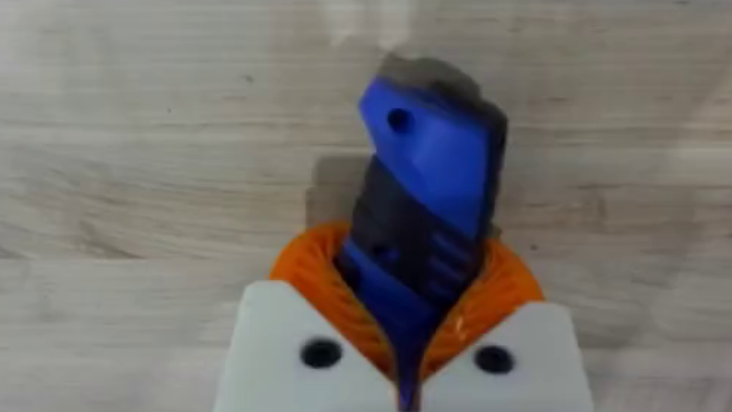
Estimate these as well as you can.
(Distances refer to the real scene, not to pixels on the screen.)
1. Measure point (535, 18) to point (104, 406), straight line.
Approximately 9.6 inches.
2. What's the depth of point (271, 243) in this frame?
Approximately 8.2 inches.
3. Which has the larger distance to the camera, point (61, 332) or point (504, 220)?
Point (61, 332).
